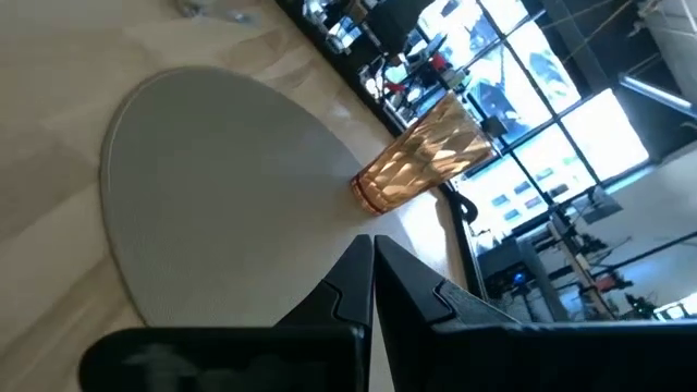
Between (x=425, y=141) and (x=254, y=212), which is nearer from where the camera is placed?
(x=254, y=212)

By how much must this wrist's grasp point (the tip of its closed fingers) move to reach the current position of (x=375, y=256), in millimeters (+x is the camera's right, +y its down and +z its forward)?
(-3, -3, -19)

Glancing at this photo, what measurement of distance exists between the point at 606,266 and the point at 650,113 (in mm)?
1689

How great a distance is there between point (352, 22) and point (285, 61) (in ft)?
0.77

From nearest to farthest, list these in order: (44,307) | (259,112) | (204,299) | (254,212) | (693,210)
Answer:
(44,307) → (204,299) → (254,212) → (259,112) → (693,210)

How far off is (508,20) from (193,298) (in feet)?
14.16

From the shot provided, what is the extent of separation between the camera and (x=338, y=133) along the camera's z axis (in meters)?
0.52

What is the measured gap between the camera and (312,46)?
667mm

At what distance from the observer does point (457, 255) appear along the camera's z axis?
24.90 inches

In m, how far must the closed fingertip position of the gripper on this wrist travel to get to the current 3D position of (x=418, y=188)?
0.32

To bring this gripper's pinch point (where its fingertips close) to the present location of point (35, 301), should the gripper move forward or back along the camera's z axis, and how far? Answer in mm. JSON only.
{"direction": "forward", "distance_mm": 40}

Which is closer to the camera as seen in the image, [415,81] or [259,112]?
[259,112]

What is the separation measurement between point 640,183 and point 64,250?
16.018ft

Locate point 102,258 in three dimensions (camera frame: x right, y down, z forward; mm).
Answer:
(-124, 32, 179)

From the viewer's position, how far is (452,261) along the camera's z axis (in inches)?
23.31

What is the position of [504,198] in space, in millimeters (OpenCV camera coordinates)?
(1927, 42, 4296)

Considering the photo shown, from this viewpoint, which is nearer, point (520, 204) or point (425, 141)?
point (425, 141)

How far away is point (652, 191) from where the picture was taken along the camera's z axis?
3.66m

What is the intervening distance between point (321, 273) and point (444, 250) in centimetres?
34.1

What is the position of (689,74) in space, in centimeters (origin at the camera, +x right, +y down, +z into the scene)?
(330.2, -115.8, 337.7)

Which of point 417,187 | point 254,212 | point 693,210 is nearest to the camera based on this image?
point 254,212

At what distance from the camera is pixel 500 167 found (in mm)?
4233

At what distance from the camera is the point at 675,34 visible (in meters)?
3.30

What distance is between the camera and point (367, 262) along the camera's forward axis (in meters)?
0.09

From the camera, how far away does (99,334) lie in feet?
0.52

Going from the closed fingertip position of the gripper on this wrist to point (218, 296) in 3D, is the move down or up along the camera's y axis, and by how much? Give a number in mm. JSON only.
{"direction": "down", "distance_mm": 44}

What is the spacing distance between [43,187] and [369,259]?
18.1 cm
